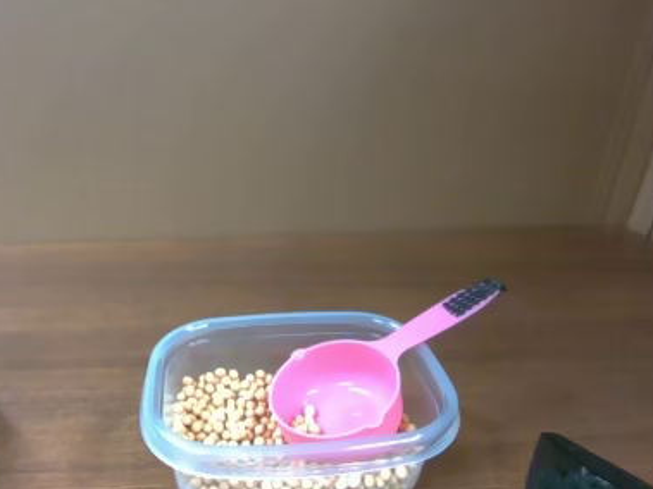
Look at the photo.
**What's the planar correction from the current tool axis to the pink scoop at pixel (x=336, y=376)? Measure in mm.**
45 mm right; 134 mm down

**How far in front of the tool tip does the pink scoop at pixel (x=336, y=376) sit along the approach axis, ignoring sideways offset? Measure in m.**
0.202 m

